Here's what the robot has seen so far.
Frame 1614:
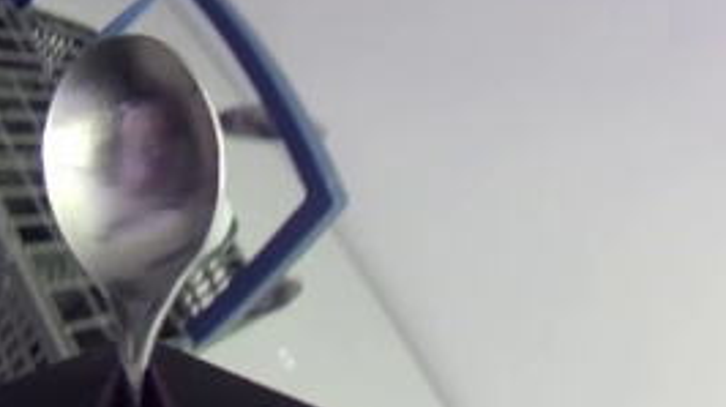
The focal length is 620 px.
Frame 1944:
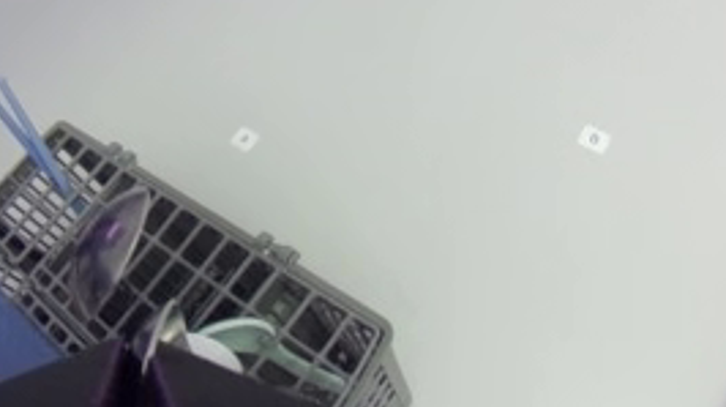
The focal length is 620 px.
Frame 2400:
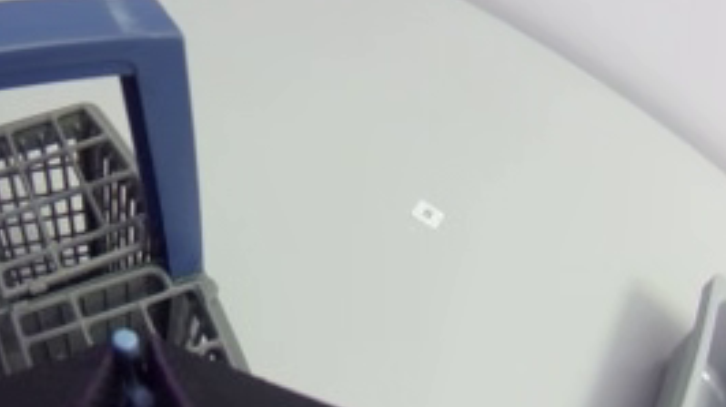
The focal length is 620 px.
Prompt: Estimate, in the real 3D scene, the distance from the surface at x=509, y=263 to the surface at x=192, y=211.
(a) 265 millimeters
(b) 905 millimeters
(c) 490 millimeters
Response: a

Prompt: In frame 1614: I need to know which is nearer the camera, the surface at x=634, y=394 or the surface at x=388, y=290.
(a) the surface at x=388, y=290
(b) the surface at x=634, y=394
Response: b

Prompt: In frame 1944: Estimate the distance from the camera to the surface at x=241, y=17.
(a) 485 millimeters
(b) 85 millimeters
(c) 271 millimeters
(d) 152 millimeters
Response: a

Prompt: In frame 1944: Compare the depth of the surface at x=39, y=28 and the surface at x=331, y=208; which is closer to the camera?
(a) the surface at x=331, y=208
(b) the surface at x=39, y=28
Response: a

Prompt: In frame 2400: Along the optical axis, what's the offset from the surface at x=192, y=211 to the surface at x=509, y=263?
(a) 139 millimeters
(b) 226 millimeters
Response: b

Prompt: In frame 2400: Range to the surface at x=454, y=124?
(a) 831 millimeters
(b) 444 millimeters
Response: b

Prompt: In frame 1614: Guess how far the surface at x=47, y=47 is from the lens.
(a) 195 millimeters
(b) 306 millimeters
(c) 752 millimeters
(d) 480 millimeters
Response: b

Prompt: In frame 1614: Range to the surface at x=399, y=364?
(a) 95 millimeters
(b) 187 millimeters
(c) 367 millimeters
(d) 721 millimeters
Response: d

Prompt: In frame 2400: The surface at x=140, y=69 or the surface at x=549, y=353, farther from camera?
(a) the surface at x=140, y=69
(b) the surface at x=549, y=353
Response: b

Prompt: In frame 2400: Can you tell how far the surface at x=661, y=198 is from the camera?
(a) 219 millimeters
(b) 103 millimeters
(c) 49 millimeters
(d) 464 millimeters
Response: d

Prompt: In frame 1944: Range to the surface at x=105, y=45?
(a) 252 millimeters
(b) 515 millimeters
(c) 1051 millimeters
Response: b

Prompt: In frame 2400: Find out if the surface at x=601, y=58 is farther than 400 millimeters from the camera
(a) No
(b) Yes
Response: b

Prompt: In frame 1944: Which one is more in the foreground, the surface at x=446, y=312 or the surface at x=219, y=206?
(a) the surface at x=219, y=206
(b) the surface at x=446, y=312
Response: b

